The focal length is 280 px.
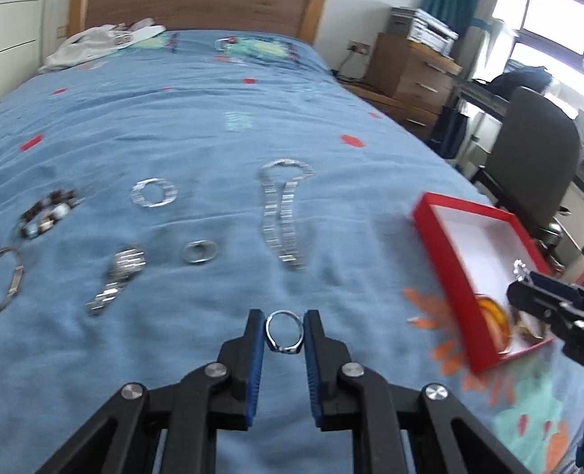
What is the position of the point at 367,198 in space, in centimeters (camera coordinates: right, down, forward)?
(9.1, -4.6, 32.2)

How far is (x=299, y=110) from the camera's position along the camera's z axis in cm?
53.3

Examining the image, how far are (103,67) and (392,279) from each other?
1.049m

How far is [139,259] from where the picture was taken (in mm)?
187

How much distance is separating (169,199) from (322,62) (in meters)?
1.298

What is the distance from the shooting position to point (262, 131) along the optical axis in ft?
1.316

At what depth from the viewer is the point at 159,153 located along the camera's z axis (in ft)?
0.952

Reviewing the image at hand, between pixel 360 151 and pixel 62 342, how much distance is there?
0.456m

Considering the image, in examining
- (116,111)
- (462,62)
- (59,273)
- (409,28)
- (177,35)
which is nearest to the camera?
(59,273)

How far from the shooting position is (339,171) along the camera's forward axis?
0.354 m

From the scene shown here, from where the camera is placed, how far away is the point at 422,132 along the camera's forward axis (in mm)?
1676

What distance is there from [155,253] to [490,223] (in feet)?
1.407

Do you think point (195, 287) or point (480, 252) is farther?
point (480, 252)

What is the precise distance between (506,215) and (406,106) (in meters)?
1.494

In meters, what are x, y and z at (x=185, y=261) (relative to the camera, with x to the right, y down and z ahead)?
(-0.080, 0.018, 0.196)

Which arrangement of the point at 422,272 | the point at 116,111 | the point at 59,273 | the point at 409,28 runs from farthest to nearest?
the point at 409,28 → the point at 116,111 → the point at 422,272 → the point at 59,273

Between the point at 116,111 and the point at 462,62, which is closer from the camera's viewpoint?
the point at 116,111

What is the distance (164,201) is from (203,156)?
9.4 cm

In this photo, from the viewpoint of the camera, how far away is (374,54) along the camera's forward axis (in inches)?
61.54

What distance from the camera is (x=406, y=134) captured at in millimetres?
645

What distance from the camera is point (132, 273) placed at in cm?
17.7

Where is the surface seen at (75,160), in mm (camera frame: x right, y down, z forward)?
(-260, -95, 247)

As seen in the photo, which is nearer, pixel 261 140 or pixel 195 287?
pixel 195 287
